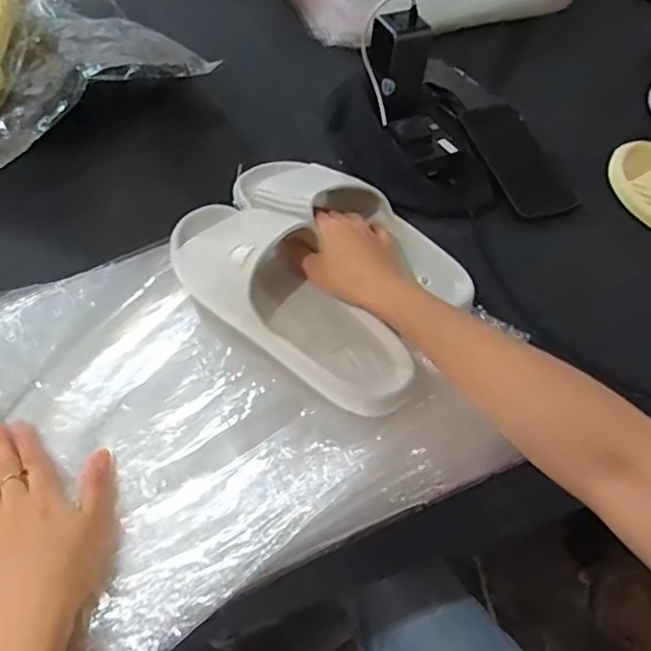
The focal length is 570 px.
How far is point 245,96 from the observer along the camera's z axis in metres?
0.705

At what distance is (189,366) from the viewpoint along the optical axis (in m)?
0.483

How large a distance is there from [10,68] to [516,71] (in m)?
0.770

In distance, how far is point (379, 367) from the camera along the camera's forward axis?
0.469 meters

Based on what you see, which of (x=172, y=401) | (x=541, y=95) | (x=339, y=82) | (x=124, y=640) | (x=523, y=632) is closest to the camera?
(x=124, y=640)

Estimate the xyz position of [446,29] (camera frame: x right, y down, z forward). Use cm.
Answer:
(20.5, -50.4, 96.9)

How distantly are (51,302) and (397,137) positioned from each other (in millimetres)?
411

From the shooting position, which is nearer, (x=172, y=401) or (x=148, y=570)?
(x=148, y=570)

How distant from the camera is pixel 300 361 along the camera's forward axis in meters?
0.454

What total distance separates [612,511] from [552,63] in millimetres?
808

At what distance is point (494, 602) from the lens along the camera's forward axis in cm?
115.4

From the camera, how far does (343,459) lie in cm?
42.9

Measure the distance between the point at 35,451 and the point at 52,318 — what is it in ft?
0.384

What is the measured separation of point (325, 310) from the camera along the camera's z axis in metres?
0.494

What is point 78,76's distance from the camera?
59.4cm

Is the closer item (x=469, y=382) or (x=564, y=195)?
(x=469, y=382)

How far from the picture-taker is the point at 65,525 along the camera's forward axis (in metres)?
0.379

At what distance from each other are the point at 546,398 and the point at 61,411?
1.214 feet

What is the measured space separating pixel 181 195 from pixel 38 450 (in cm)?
33.5

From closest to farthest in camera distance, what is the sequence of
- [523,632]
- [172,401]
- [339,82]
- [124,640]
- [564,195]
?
[124,640]
[172,401]
[564,195]
[339,82]
[523,632]

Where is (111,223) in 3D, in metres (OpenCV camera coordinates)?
(-0.246, -0.117, 0.639)

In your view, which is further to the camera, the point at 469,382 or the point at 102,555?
the point at 469,382

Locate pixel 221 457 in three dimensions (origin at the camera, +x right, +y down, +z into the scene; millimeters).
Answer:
(-80, 101, 439)
